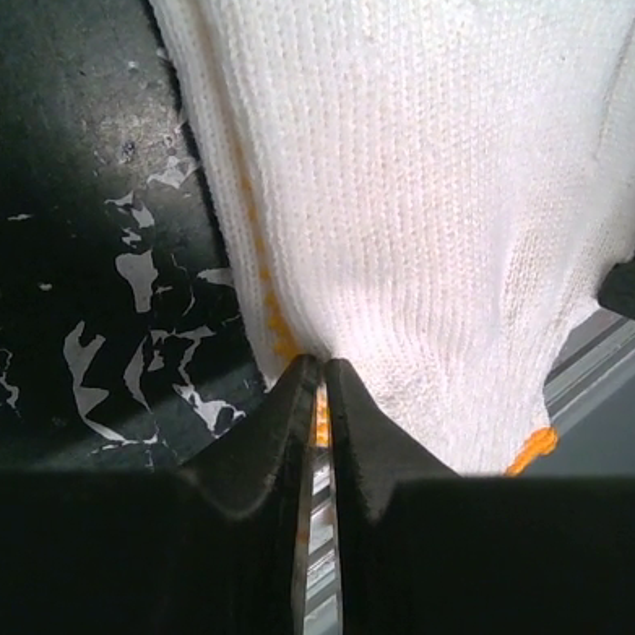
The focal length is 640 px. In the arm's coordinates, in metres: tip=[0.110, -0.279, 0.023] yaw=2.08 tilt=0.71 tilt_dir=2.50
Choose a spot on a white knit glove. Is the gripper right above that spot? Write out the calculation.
White knit glove: at (439, 80)
Going straight down, the gripper lands at: (289, 342)
Gap right in the image ≈ 0.025 m
Gap up in the image ≈ 0.064 m
Image right, in the arm's axes = (cos(yaw), sin(yaw)) = (cos(2.08), sin(2.08)) = (-0.487, 0.873)
Image up, in the arm's axes = (-sin(yaw), cos(yaw)) = (-0.873, -0.487)
Move = gap right * image right + gap up * image up = 0.025 * (-0.487, 0.873) + 0.064 * (-0.873, -0.487) = (-0.068, -0.009) m
Goal = tip + move = (0.110, -0.279) + (-0.068, -0.009) = (0.042, -0.288) m
Length of the move = sqrt((-0.068)^2 + (-0.009)^2) = 0.069 m
Lined up (within 0.02 m)? 0.069 >= 0.02, so no
